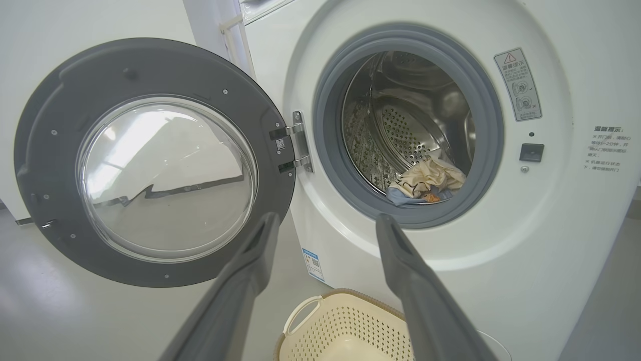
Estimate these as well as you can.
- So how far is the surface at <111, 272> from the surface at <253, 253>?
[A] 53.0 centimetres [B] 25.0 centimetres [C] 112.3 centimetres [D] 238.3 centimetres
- A
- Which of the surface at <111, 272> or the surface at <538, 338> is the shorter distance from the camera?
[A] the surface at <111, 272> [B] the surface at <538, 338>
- B
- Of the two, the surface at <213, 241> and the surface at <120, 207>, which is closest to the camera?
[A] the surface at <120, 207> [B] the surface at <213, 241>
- A
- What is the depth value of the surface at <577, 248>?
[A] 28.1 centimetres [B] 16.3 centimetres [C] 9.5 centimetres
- A
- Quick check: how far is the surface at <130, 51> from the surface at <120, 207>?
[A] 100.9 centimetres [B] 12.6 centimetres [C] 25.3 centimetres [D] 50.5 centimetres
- C
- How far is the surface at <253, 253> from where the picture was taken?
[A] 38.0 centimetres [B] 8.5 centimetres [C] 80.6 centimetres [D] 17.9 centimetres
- B
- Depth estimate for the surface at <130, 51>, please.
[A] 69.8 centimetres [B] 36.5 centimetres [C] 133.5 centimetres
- B
